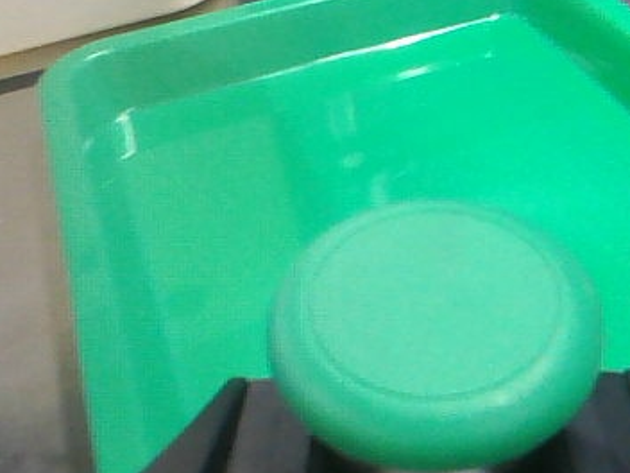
(1) Range to the green button @ (434, 328)? No need to be exact.
Solution: 9 centimeters.
(2) Looking at the picture, what's the actual width of the green button @ (434, 328)? No need to be exact.
Solution: 3 centimeters.
